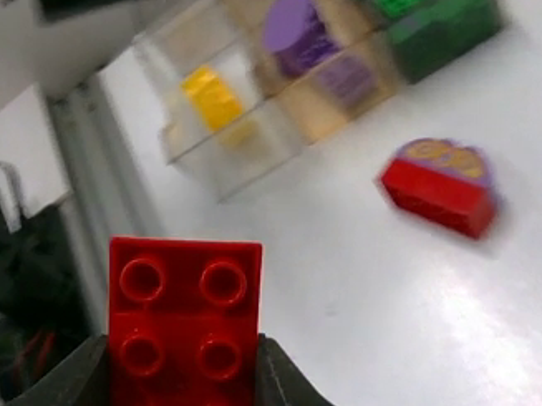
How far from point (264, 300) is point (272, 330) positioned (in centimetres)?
2.4

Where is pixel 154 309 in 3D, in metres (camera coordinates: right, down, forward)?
(-0.024, 0.022, 0.133)

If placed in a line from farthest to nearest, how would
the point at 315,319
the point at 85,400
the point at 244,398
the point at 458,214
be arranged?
the point at 315,319
the point at 458,214
the point at 244,398
the point at 85,400

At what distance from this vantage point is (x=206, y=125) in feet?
1.642

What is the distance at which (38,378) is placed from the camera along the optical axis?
1.599ft

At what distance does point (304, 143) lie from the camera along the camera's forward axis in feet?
1.592

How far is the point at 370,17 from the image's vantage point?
0.443 metres

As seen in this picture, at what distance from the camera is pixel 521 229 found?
385 millimetres

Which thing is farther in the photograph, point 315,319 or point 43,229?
point 43,229

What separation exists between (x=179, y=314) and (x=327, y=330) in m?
0.283

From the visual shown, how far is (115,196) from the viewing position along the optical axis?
57.9 centimetres

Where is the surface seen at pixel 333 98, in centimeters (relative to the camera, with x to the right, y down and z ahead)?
(4.2, -7.1, 46.3)

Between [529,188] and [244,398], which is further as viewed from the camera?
[529,188]

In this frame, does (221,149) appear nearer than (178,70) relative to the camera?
Yes

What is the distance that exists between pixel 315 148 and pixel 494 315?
7.22 inches

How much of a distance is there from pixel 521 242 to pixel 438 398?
0.329ft

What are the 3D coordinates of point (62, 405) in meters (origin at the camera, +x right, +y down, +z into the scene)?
(-0.032, 0.031, 0.095)

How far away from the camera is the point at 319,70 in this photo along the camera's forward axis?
440 mm

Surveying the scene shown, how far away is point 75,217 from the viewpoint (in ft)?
1.891

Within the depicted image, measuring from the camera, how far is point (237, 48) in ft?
1.926

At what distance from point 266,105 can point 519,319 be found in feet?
0.678

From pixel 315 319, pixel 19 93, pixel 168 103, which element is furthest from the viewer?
pixel 19 93

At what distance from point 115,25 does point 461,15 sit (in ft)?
1.315
